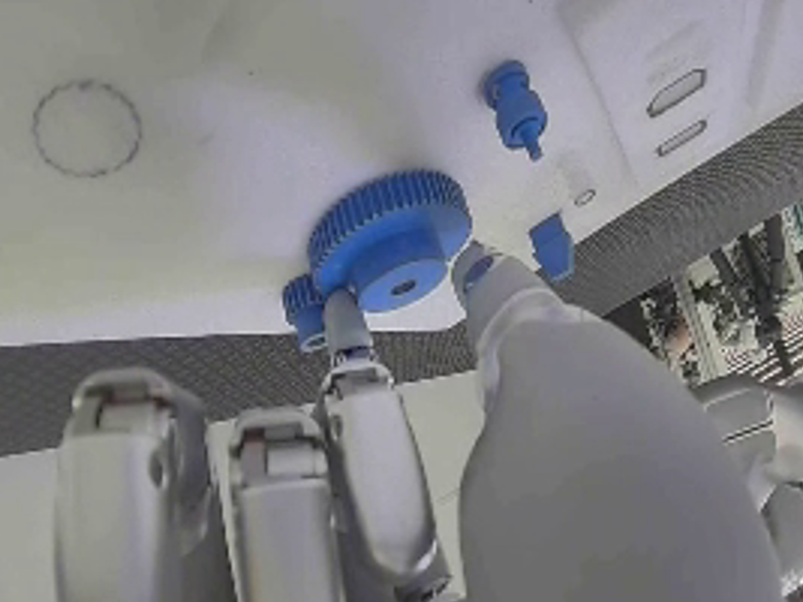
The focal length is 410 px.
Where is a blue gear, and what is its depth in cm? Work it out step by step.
Location: (389, 242)
Edge pixels: (313, 280), (464, 205)
Size in the image = sqrt((464 - 313)^2 + (280 - 205)^2) = 169 px
Physical size ≈ 5.4 cm
Distance from the camera = focal length * physical size / size in the image = 410 * 5.4 / 169 = 13.1 cm
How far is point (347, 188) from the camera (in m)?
0.12
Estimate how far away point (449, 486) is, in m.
1.14
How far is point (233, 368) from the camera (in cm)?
22.1
